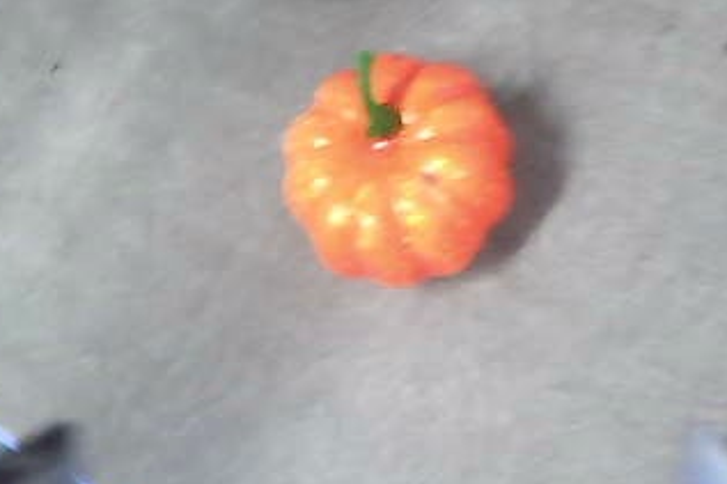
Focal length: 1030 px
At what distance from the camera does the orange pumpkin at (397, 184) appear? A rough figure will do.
about 34 cm
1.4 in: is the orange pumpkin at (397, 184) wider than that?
yes
